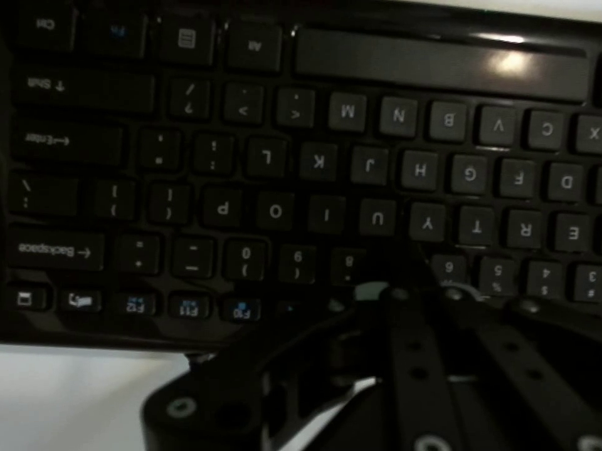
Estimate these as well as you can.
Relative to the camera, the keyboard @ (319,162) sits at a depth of 168 millimetres.
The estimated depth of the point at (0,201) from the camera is 165 millimetres.
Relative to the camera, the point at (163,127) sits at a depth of 166 millimetres.
